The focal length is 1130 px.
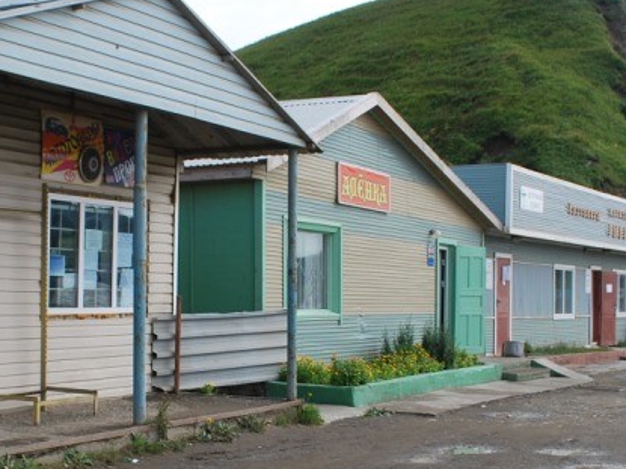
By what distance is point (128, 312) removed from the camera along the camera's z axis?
43.6 ft

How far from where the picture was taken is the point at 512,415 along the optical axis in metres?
15.1

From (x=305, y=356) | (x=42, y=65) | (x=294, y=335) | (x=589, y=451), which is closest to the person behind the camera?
(x=42, y=65)

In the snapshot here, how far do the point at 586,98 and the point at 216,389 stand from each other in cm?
5107

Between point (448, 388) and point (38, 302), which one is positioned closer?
point (38, 302)

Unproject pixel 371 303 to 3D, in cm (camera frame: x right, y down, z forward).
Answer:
(97, 116, 1886)

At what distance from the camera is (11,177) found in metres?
11.7

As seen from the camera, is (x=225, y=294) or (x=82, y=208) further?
(x=225, y=294)

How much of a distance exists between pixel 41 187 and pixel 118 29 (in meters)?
2.31

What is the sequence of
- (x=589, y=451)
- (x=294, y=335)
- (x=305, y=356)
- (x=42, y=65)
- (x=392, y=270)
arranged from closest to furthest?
1. (x=42, y=65)
2. (x=589, y=451)
3. (x=294, y=335)
4. (x=305, y=356)
5. (x=392, y=270)

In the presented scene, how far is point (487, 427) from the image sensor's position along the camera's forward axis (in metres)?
13.7

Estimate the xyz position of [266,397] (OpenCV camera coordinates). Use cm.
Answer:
(-62, 215, 1484)

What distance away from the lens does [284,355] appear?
1532 centimetres

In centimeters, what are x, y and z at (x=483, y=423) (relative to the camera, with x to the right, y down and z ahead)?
(214, 237, 1420)

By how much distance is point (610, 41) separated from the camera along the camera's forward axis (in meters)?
75.1

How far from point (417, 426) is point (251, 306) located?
330 centimetres

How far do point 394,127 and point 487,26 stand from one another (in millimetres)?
59550

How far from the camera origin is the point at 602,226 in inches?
1165

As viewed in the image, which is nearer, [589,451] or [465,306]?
[589,451]

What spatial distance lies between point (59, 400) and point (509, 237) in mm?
15316

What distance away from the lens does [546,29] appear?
75.4 m

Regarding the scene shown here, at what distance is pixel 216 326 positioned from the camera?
46.3 feet

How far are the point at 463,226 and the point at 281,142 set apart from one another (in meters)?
9.98
